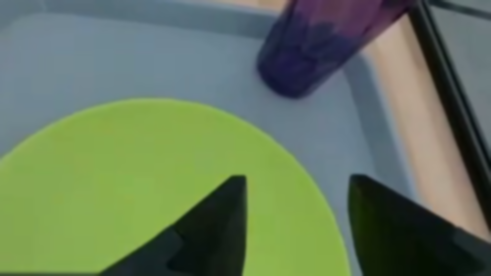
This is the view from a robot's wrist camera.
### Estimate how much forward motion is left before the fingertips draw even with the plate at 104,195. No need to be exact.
Roughly 14 cm.

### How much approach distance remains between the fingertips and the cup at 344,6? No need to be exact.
Roughly 19 cm.

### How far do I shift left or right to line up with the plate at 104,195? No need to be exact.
Left 11 cm.

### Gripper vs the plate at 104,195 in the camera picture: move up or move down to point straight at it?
Down.

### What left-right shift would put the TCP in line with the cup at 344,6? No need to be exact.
Right 5 cm.

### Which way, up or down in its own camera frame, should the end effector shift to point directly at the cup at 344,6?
Up.

